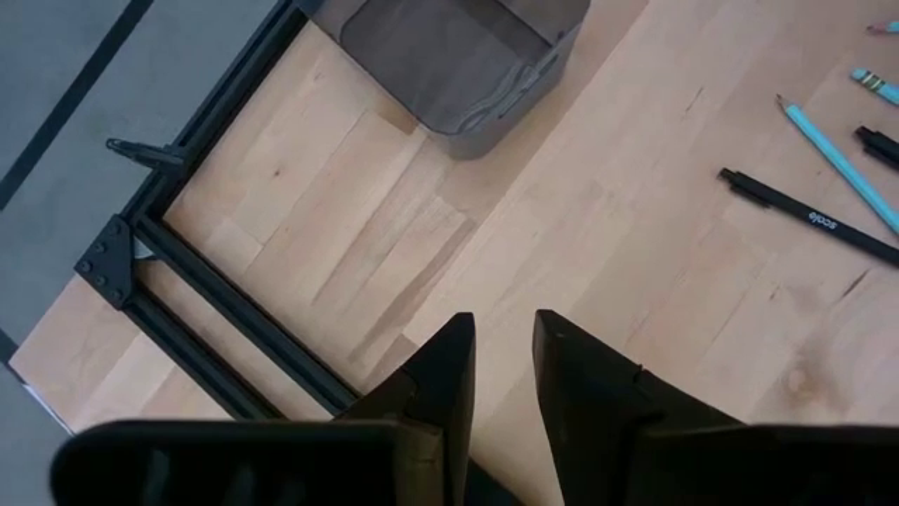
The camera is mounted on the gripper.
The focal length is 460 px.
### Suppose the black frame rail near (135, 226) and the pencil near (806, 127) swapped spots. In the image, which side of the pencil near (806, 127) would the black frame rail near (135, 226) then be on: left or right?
right

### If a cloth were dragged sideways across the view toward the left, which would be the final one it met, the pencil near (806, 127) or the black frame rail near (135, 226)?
the black frame rail

